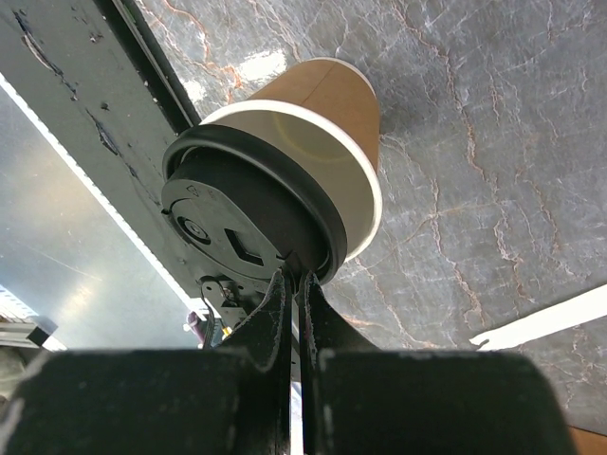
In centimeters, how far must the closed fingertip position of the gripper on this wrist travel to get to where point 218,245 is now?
4.0

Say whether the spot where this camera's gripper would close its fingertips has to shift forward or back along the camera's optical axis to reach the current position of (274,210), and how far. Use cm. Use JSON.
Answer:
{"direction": "back", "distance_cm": 1.8}

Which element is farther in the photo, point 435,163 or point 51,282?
point 51,282

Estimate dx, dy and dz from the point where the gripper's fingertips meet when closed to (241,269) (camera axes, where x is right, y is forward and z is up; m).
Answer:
(-0.026, 0.020, 0.002)

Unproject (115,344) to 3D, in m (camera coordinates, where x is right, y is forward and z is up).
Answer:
(-0.300, 0.592, -0.187)

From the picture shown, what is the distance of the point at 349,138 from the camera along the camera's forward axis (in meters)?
0.13

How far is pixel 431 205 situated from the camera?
0.25 metres

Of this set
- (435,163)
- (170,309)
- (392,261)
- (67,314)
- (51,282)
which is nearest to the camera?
(435,163)

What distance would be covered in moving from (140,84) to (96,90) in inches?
1.52

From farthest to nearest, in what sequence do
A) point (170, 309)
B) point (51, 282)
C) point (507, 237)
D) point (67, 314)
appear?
point (67, 314) > point (51, 282) > point (170, 309) > point (507, 237)

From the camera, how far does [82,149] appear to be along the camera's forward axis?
30.4 centimetres

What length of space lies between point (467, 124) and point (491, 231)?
0.275 ft

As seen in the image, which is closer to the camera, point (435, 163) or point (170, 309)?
point (435, 163)

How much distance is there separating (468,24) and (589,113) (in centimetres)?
7.9

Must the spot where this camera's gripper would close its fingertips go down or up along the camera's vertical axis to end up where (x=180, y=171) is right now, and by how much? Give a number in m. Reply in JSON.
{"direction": "up", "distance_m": 0.043}

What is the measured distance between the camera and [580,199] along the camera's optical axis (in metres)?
0.22

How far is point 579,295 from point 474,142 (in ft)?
0.50

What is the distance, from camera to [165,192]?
150 mm

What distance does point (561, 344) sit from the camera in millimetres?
309

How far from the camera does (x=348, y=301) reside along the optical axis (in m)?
0.35

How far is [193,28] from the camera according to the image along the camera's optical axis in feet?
0.70

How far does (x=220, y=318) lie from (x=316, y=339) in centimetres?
37.2

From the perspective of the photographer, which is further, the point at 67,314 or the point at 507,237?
the point at 67,314

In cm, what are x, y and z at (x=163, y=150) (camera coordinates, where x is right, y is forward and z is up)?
(-10.6, 28.4, 6.0)

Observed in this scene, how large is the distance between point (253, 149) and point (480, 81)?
0.14 metres

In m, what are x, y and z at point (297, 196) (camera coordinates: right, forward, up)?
(-0.002, 0.130, 0.011)

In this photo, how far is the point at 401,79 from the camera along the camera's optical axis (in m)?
0.20
